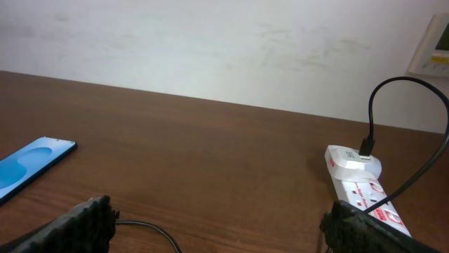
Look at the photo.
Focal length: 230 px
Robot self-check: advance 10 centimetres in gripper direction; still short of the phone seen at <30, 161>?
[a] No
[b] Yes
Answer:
[b]
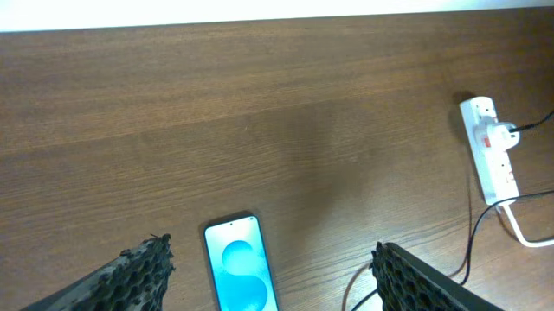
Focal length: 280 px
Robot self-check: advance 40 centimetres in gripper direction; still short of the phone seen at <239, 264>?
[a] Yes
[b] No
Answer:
[b]
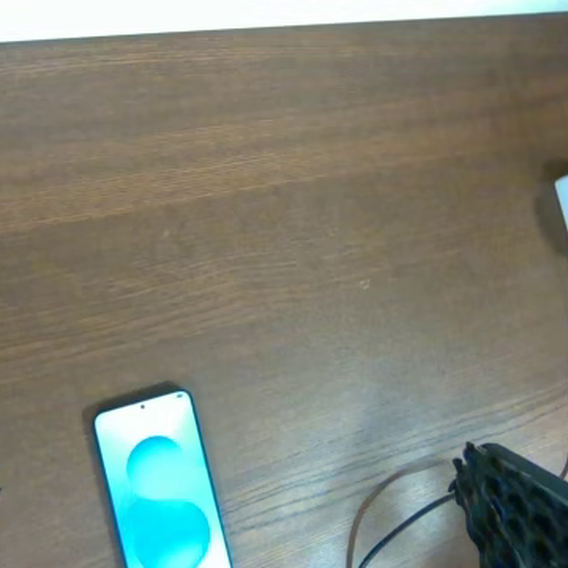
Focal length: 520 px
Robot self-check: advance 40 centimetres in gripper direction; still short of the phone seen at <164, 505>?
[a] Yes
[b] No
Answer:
[b]
